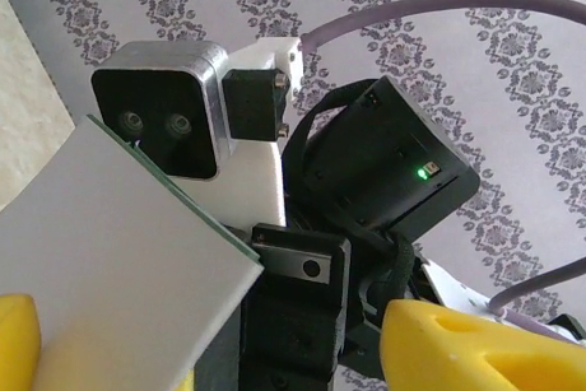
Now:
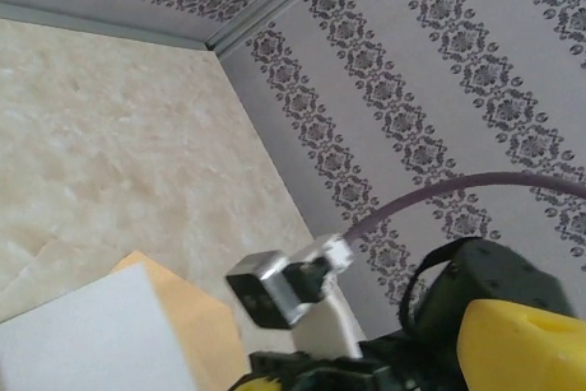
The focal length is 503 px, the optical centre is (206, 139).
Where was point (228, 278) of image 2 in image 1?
moved
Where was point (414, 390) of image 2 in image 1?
moved
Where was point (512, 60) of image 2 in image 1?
[301, 17]
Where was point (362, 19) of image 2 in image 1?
out of view
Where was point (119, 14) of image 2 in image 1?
out of view
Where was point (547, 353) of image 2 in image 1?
on the gripper
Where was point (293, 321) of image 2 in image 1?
moved
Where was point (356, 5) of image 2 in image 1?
out of view
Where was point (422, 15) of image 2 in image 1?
out of view
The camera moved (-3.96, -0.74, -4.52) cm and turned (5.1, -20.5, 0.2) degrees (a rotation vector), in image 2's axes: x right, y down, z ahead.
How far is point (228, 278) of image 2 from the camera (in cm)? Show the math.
Match in image 1: it moved, so can't triangulate
Estimated depth ≈ 30.9 cm
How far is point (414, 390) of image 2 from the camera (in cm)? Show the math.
Match in image 1: it moved, so can't triangulate
Estimated depth ≈ 27.7 cm
